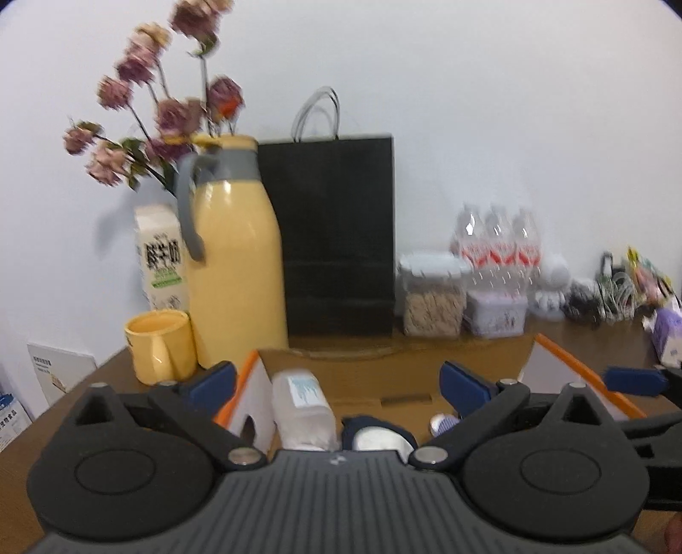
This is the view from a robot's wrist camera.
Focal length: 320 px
Of the milk carton at <162, 256> and the yellow mug at <160, 345>, which one is farther from the camera?
The milk carton.
What's the distance from my viewpoint to the white bottle at <301, 409>?
Approx. 21.8 cm.
Is the distance from the camera to the open cardboard box at <384, 371> smaller than the distance from the camera to the surface at <200, 101>? Answer yes or no.
Yes.
How far is the surface at <432, 67> from where the picture was taken?
Approx. 51.3 cm.
Which sits in front relative to the camera, the surface at <338, 477> or the surface at <399, 321>?
The surface at <338, 477>.
Find the distance between the surface at <538, 122> and the camera.
Approx. 52.6 cm.
I'd like to know the distance between the white bottle at <301, 409> and the yellow mug at <160, 345>.
Approx. 21.2 cm.
